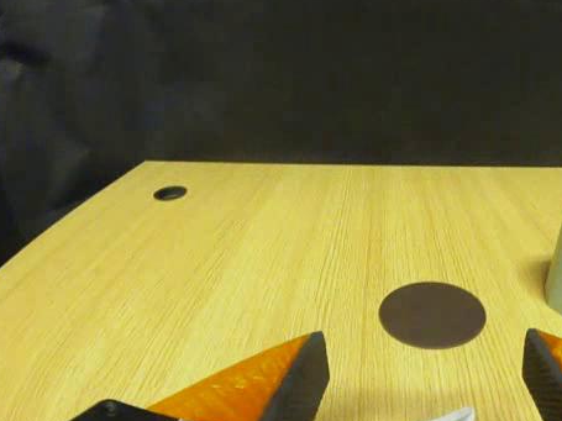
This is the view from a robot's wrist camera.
I'd like the distance from the camera to point (x=257, y=58).
Answer: 57.0 centimetres
Tell me whether the wooden desktop at (x=222, y=259) is closer to the camera than point (x=362, y=73).
Answer: yep
Tell me which of point (x=429, y=221) and point (x=425, y=121) is more distant from the lens.
Answer: point (x=425, y=121)
140 centimetres — is point (x=310, y=125) closer than that to the camera?
Answer: yep
Let me know the depth of point (x=558, y=410).
Answer: 8.1 centimetres
